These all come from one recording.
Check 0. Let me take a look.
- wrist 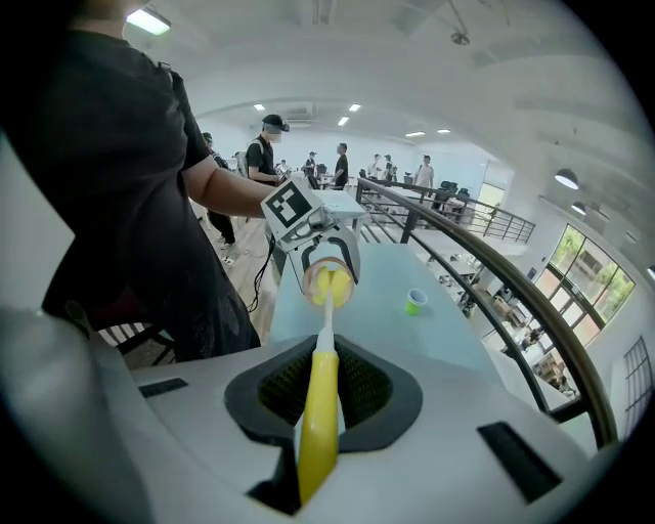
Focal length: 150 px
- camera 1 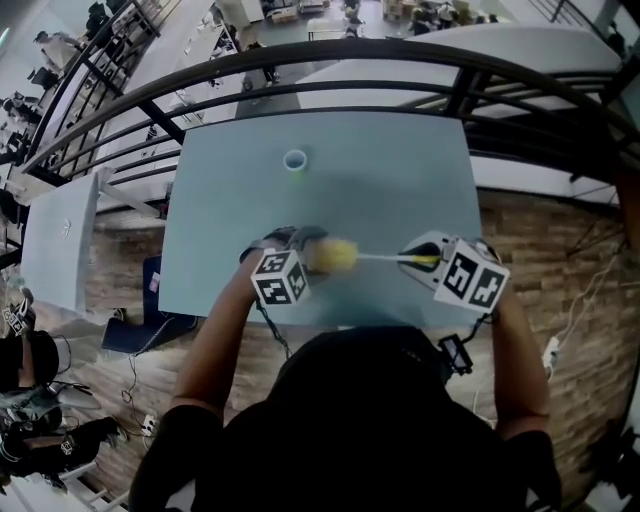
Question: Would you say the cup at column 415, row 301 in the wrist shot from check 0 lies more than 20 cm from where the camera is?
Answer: yes

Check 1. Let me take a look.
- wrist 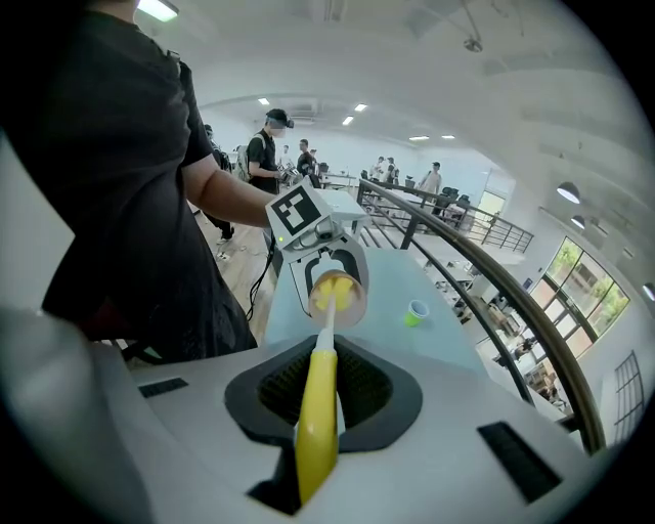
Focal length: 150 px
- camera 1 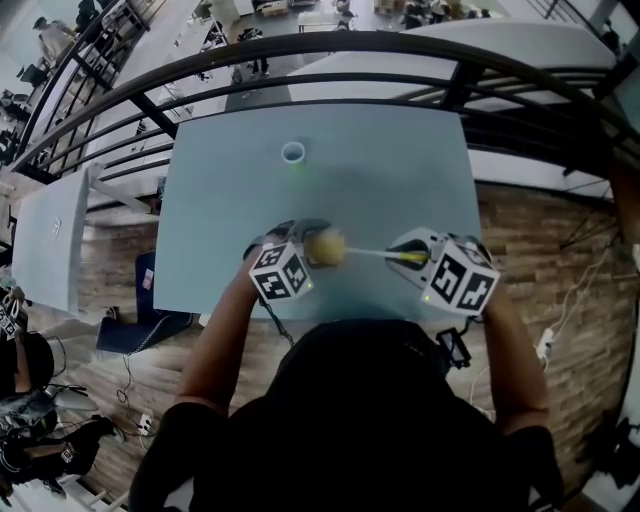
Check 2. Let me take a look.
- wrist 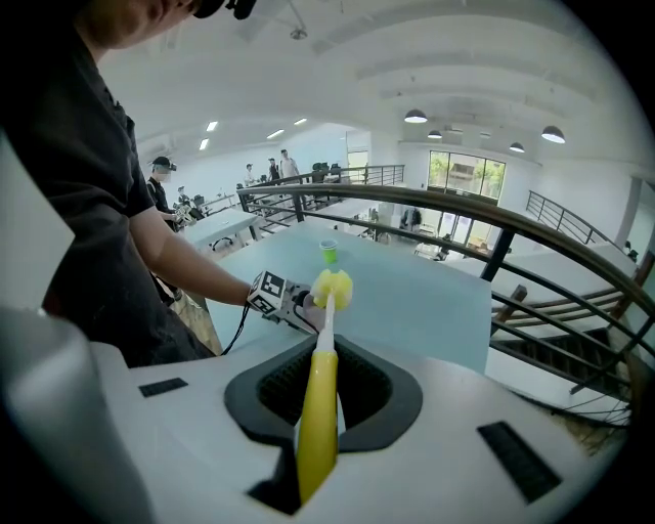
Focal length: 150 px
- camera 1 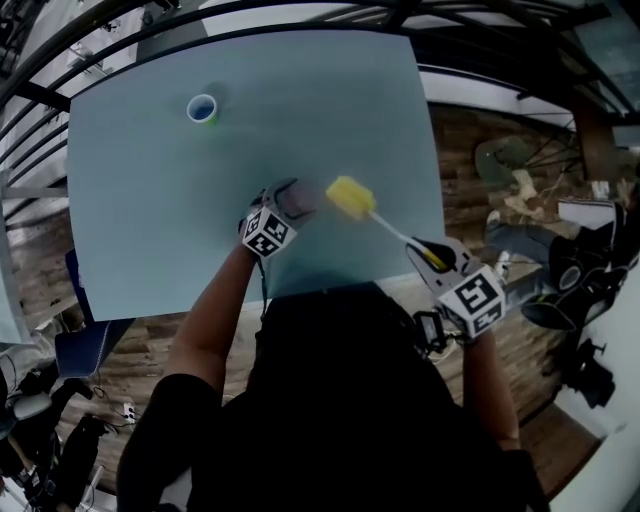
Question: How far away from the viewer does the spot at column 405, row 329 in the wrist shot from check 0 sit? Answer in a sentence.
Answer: Along the camera's viewing axis, the spot at column 405, row 329 in the wrist shot from check 0 is 50.5 cm out.

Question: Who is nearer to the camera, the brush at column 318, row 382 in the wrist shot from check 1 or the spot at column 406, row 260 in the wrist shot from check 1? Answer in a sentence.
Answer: Of the brush at column 318, row 382 in the wrist shot from check 1 and the spot at column 406, row 260 in the wrist shot from check 1, the camera is closer to the brush at column 318, row 382 in the wrist shot from check 1.

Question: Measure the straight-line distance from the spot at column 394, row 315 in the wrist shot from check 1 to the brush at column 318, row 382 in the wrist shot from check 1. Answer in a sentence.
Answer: Between the spot at column 394, row 315 in the wrist shot from check 1 and the brush at column 318, row 382 in the wrist shot from check 1, the distance is 59.8 cm.

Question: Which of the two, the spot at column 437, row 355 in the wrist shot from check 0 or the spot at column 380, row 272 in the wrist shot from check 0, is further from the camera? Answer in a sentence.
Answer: In terms of distance to the camera, between the spot at column 437, row 355 in the wrist shot from check 0 and the spot at column 380, row 272 in the wrist shot from check 0 the larger belongs to the spot at column 380, row 272 in the wrist shot from check 0.

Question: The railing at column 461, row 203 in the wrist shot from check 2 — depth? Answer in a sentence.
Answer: In camera coordinates, the railing at column 461, row 203 in the wrist shot from check 2 has a depth of 51.6 cm.

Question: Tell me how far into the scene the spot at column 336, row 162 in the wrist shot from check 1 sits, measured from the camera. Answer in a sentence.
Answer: The picture puts the spot at column 336, row 162 in the wrist shot from check 1 at a depth of 480.5 cm.

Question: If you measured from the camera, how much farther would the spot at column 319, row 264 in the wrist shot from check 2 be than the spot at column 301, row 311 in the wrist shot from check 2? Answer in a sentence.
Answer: The extra depth of the spot at column 319, row 264 in the wrist shot from check 2 over the spot at column 301, row 311 in the wrist shot from check 2 is 31.1 cm.

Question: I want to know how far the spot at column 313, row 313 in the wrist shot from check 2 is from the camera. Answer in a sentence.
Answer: The camera's distance to the spot at column 313, row 313 in the wrist shot from check 2 comes out to 38.1 cm.

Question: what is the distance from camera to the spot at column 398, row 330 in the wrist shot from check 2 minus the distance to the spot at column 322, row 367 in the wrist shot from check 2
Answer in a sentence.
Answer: From the camera, the spot at column 398, row 330 in the wrist shot from check 2 is more distant than the spot at column 322, row 367 in the wrist shot from check 2 by 32.4 cm.

